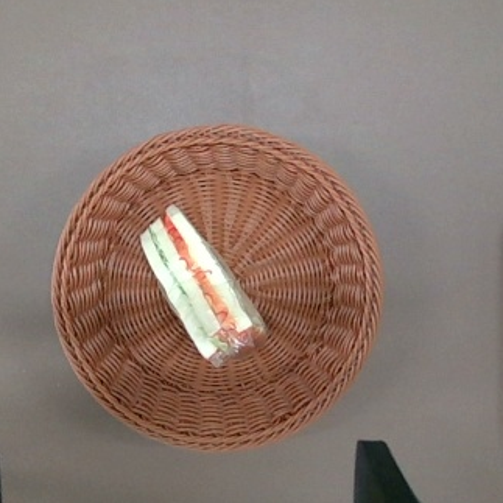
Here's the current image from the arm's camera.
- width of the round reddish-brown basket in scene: 29.3 centimeters.
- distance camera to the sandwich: 49.6 centimeters.
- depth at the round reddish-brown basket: 56.5 centimeters.
